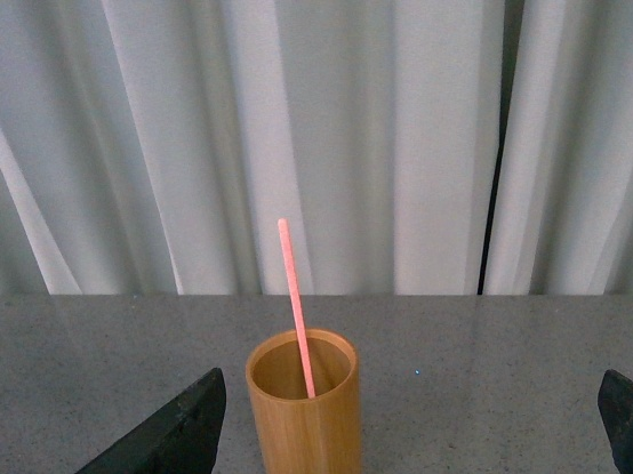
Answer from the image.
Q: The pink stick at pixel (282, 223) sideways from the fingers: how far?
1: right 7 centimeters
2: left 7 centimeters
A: 2: left 7 centimeters
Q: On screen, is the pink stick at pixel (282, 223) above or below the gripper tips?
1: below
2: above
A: 2: above
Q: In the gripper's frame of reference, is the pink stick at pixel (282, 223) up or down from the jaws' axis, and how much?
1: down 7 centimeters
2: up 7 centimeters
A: 1: down 7 centimeters
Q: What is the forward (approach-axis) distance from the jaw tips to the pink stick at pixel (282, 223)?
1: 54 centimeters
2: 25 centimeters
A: 2: 25 centimeters
